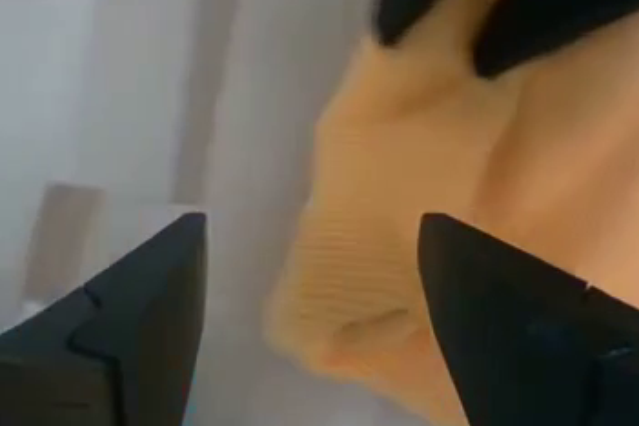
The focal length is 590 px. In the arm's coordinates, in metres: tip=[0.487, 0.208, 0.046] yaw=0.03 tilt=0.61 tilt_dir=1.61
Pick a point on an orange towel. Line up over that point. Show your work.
Orange towel: at (638, 157)
Going straight down, the gripper lands at: (292, 249)
Gap right in the image ≈ 0.101 m
Gap up in the image ≈ 0.026 m
Image right, in the arm's axes = (cos(yaw), sin(yaw)) = (cos(0.03), sin(0.03)) = (1.000, 0.030)
Image up, in the arm's axes = (-sin(yaw), cos(yaw)) = (-0.030, 1.000)
Move = gap right · image right + gap up · image up = 0.101 · (1.000, 0.030) + 0.026 · (-0.030, 1.000) = (0.100, 0.029) m
Goal = tip + move = (0.487, 0.208) + (0.100, 0.029) = (0.587, 0.237) m
Distance to move = √(0.100² + 0.029²) = 0.104 m
Lined up to begin with (within 0.02 m)? 0.104 ≥ 0.02, so no
